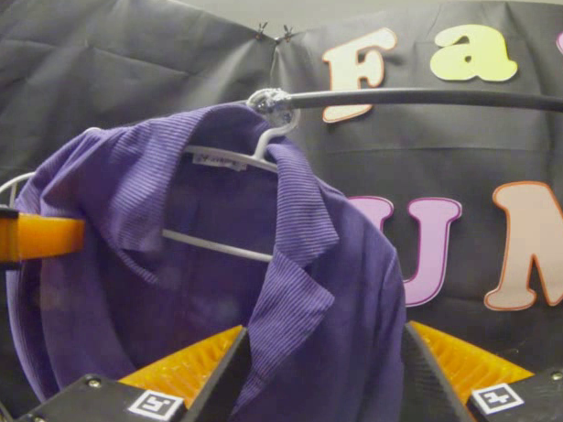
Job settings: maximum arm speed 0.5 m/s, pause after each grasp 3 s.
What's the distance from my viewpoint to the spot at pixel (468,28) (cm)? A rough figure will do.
about 56 cm
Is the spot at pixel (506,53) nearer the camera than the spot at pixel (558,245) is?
no
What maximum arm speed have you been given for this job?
The maximum arm speed is 0.5 m/s.
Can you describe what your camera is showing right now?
A purple jacket with a ribbed collar hangs on a white hanger from a dark rail, in front of a black backdrop with colorful cut-out letters, with orange and black gripper fingers at the bottom.
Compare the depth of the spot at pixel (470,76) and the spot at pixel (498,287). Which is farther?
the spot at pixel (470,76)
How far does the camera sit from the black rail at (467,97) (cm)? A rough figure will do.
about 20 cm
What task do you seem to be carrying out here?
Handling a jacket on a hanger
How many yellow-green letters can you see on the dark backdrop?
Just one
